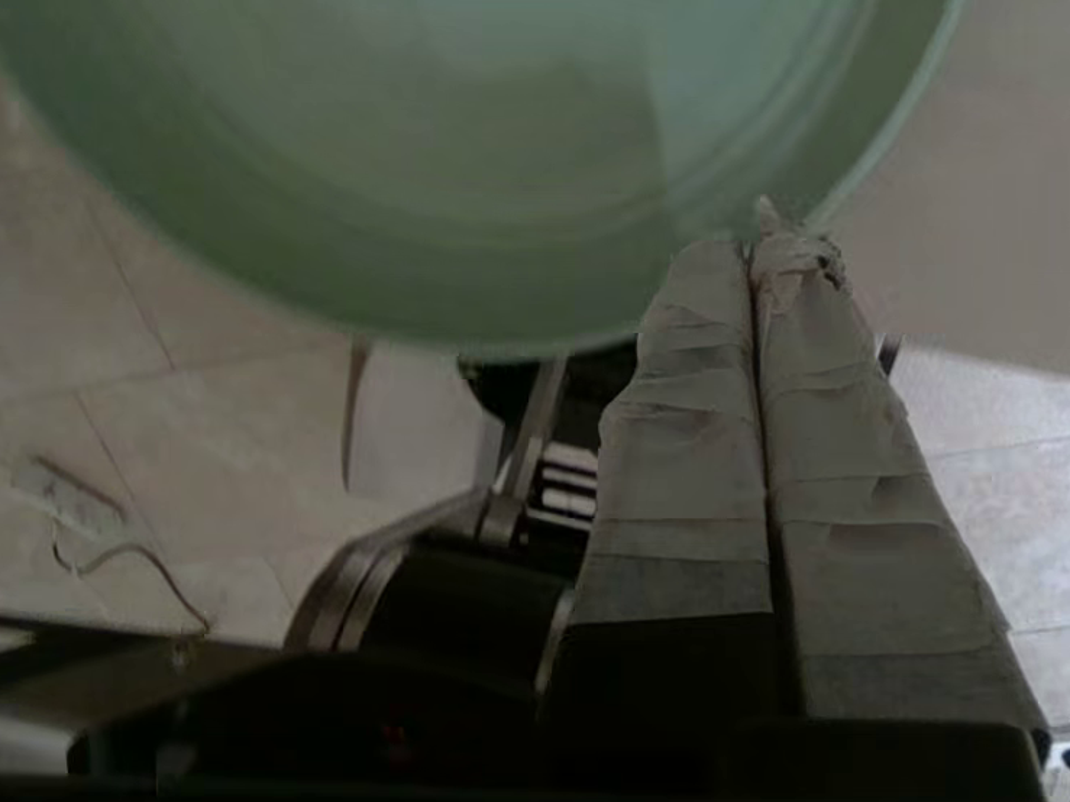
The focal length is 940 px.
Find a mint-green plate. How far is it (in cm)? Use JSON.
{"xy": [439, 28], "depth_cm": 21.0}
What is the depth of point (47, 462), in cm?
154.8
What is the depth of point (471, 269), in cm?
21.6
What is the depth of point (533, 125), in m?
0.21
